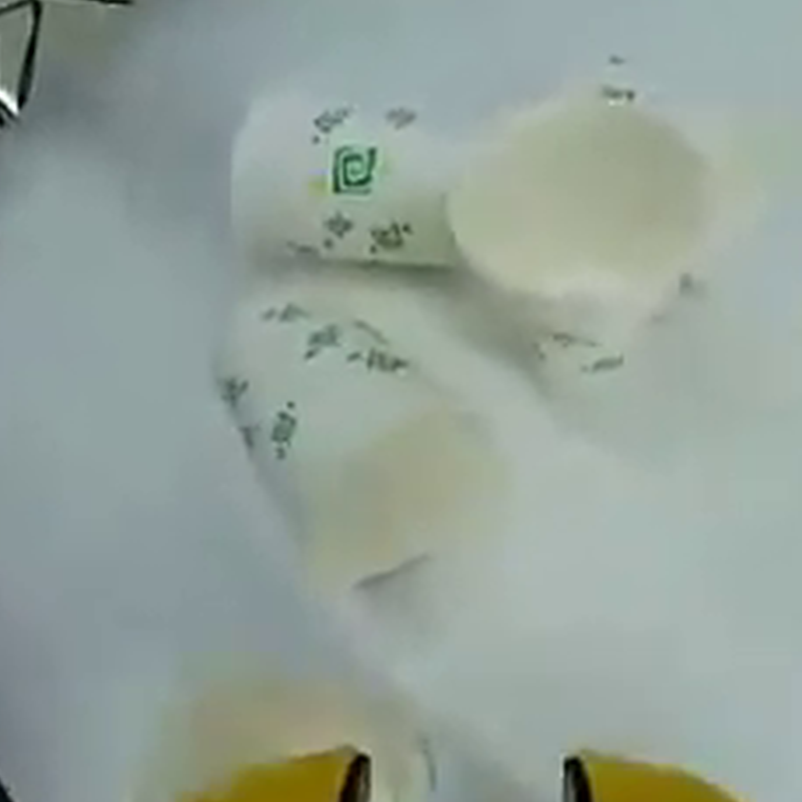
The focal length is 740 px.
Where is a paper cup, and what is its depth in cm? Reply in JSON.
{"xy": [379, 474], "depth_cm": 20.6}
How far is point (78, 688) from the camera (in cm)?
25.5
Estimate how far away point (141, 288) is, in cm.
32.6
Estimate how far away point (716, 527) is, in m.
0.233
